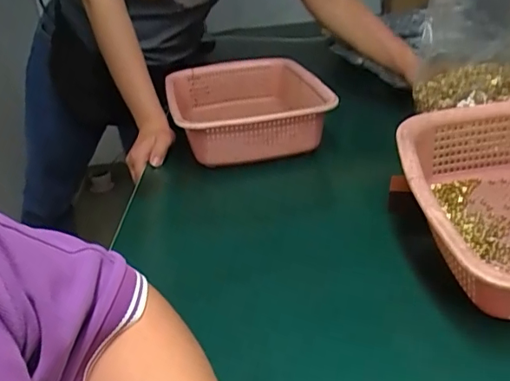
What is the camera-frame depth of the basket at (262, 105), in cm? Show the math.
Opposite edges: (173, 121), (339, 99)
Real span across the view ≈ 26.5 cm
Span in pixels = √((339 - 173)² + (121 - 99)²) = 167 px
Focal length ≈ 510 px
Distance = focal length · real span / span in pixels = 510 · 26.5 / 167 = 80.9 cm
